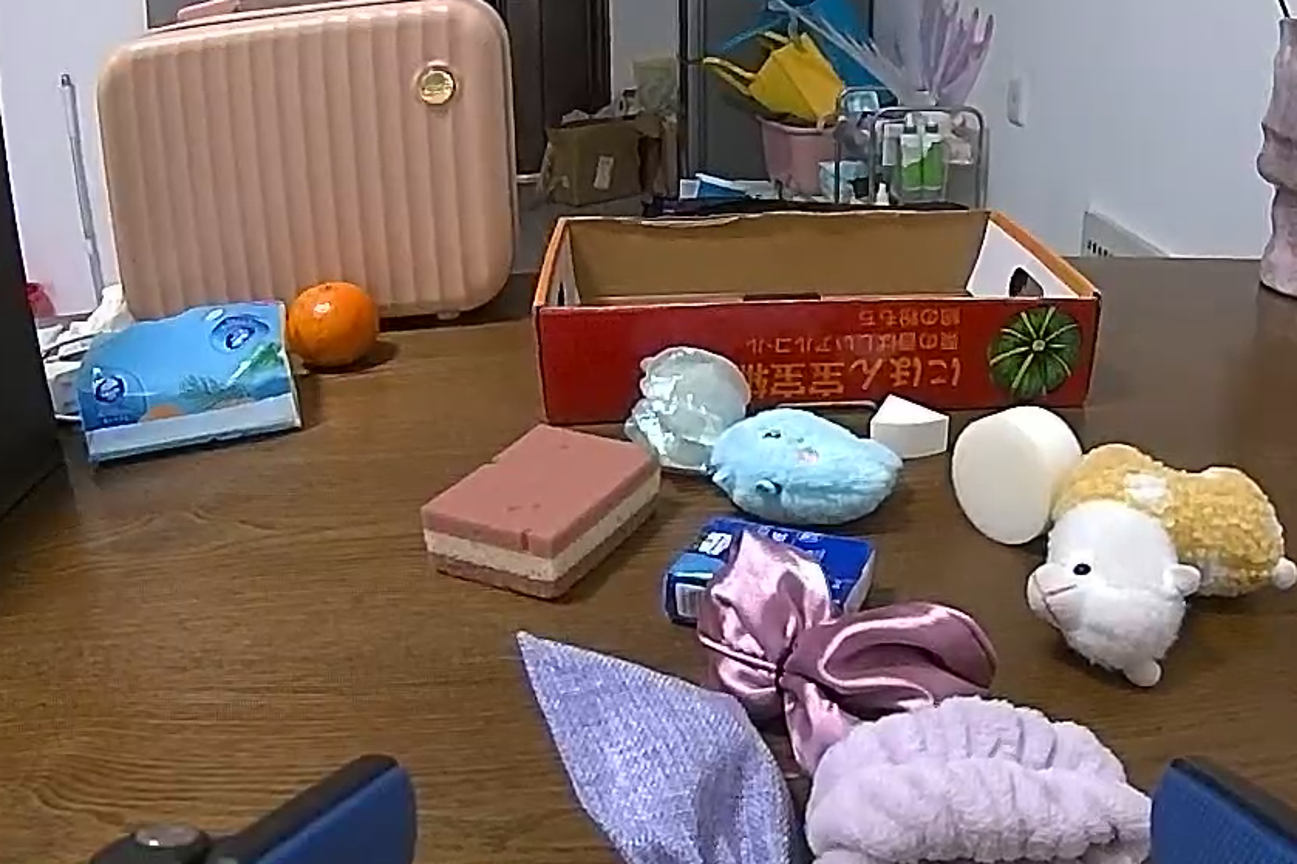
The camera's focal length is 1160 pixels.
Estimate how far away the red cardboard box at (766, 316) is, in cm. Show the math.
Physical size ≈ 32.9 cm
Opposite edges: (531, 323), (1099, 307)
Apparent size = √((1099 − 531)² + (323 − 307)²) = 568 px
Distance = focal length × physical size ÷ apparent size = 1160 × 32.9 ÷ 568 = 67.2 cm
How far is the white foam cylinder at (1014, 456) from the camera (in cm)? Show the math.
Physical size ≈ 6.6 cm
Opposite edges: (978, 530), (1040, 406)
Apparent size = √((1040 − 978)² + (530 − 406)²) = 139 px
Distance = focal length × physical size ÷ apparent size = 1160 × 6.6 ÷ 139 = 55.1 cm
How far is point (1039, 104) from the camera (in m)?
2.104
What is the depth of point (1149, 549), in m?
0.445
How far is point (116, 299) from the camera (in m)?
0.781
